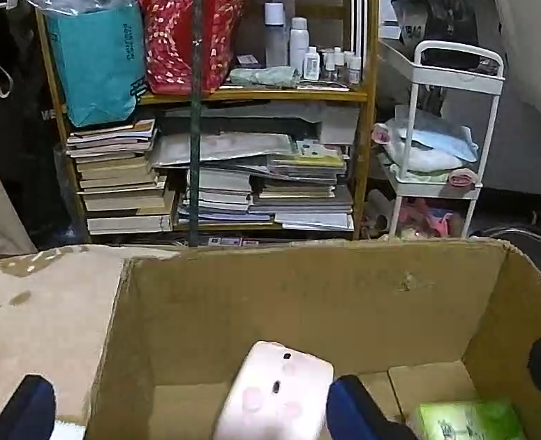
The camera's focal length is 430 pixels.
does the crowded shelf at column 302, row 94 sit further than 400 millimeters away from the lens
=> Yes
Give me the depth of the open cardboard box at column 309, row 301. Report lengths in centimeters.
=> 25.3
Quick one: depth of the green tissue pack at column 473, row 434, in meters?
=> 0.213
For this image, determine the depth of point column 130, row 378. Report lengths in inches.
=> 7.7
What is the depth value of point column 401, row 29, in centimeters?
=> 87.6
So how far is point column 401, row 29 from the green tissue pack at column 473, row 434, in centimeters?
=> 87.8
